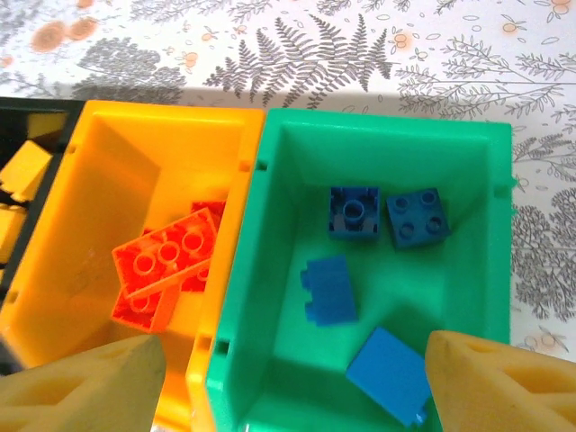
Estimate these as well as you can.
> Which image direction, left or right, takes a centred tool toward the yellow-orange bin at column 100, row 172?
left
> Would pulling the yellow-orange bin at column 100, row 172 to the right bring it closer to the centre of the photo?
yes
